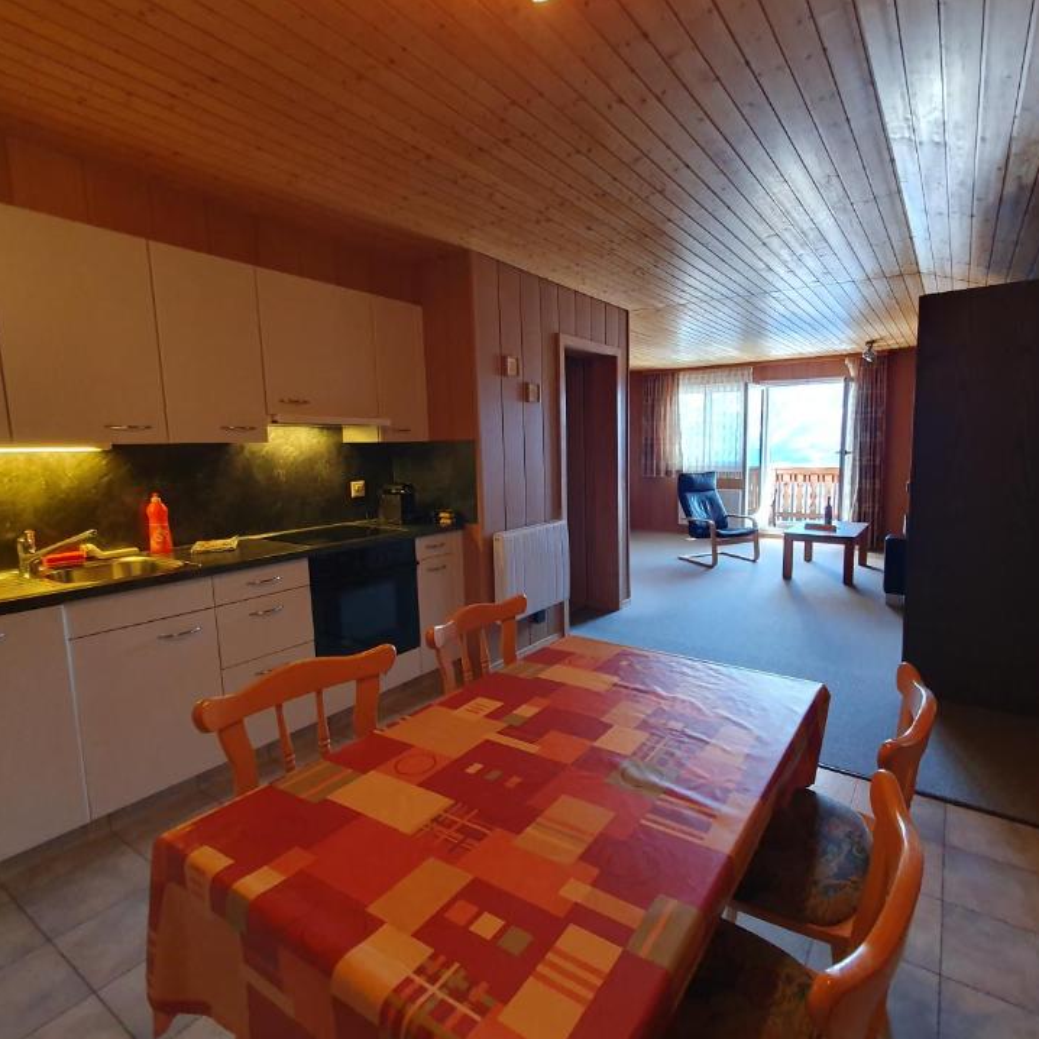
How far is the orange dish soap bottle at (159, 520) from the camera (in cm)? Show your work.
Opposite edges: (155, 491), (161, 557)
Real size ≈ 28.3 cm
Size in the image = √((161 − 155)² + (557 − 491)²) = 66 px
Focal length ≈ 580 px
Distance = focal length × real size / size in the image = 580 × 28.3 / 66 = 248.7 cm
